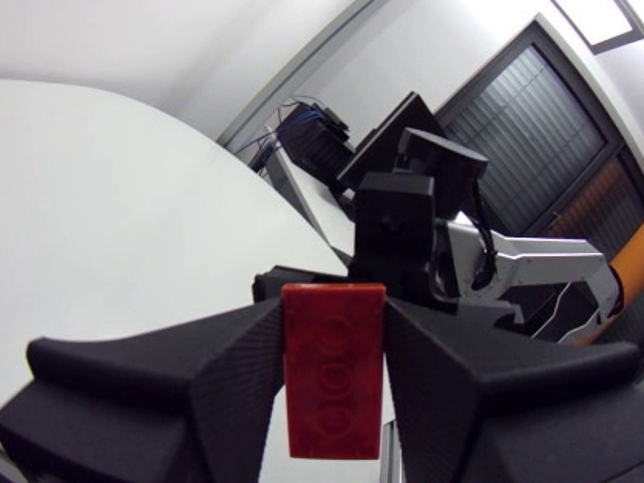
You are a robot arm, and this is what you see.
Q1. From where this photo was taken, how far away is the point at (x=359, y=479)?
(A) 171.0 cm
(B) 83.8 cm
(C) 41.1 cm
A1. (C) 41.1 cm

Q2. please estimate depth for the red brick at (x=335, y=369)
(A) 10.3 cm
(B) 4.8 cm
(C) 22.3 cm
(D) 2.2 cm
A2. (A) 10.3 cm

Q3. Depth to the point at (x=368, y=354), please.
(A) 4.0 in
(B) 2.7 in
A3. (A) 4.0 in

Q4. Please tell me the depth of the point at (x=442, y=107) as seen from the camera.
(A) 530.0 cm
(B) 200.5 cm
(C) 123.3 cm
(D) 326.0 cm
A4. (B) 200.5 cm

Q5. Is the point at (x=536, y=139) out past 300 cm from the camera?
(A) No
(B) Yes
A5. (A) No

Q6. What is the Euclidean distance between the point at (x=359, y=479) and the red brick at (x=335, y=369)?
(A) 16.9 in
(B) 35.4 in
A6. (A) 16.9 in

